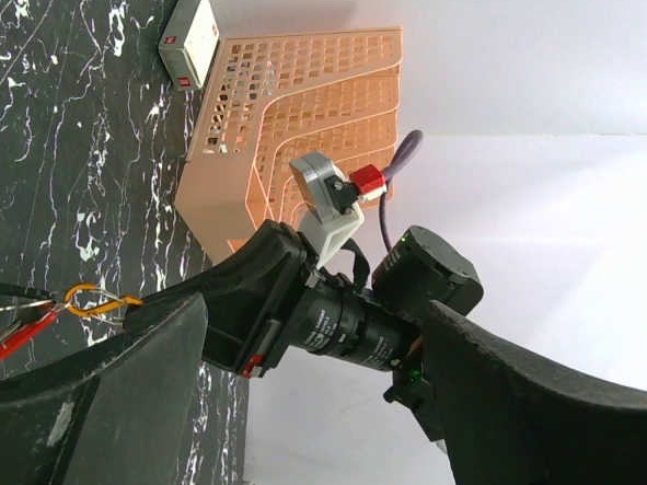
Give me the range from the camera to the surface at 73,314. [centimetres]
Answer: approximately 33.1 centimetres
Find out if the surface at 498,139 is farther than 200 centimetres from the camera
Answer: nope
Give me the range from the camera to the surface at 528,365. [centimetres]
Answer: approximately 8.4 centimetres
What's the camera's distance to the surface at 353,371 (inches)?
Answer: approximately 33.2 inches
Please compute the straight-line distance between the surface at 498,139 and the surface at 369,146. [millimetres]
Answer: approximately 360 millimetres
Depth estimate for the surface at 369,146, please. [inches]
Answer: approximately 29.2 inches
